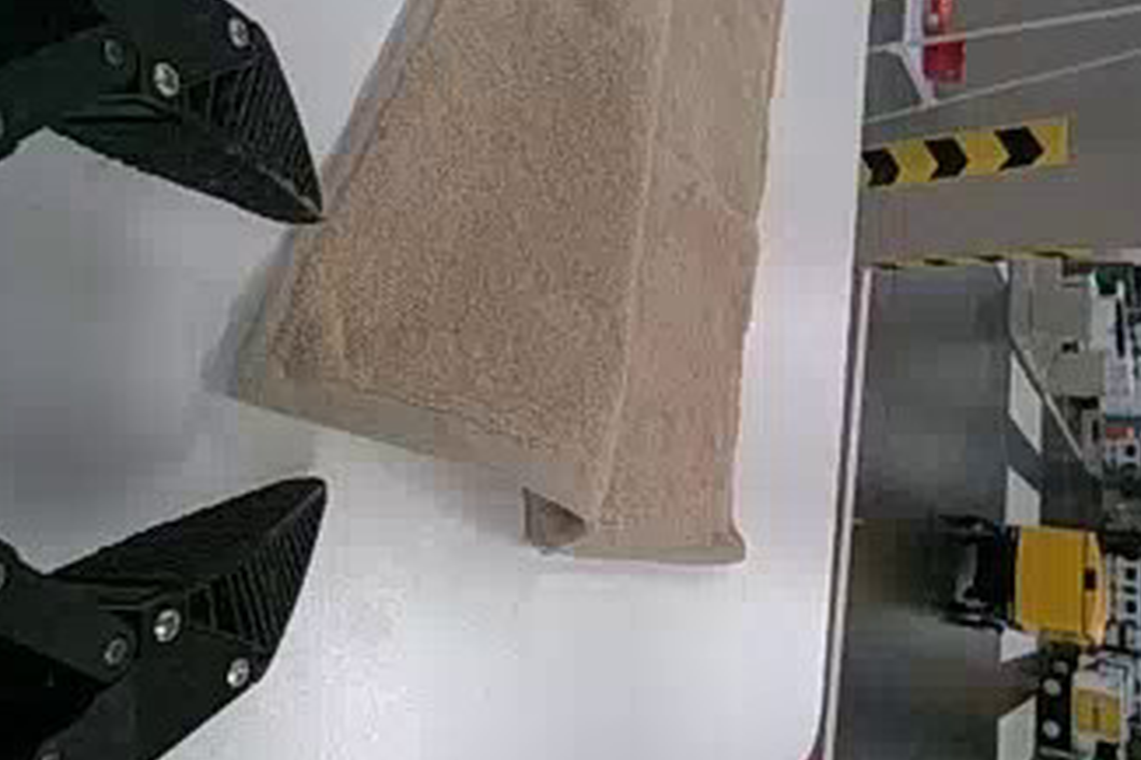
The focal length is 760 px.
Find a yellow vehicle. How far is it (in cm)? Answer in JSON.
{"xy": [1034, 572], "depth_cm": 408.1}
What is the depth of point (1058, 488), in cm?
886.3
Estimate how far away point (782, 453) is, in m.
0.482
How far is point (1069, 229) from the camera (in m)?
2.442
